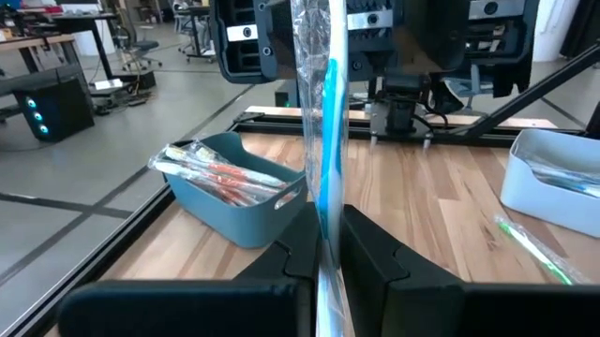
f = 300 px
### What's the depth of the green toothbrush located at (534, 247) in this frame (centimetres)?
36.0

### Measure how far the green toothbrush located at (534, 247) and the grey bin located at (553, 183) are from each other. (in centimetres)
10.4

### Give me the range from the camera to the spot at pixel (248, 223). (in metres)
0.353

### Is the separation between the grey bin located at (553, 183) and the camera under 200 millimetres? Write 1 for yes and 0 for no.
0

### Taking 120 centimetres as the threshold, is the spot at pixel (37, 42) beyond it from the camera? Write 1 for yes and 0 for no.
1

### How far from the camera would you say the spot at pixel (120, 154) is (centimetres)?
255.9

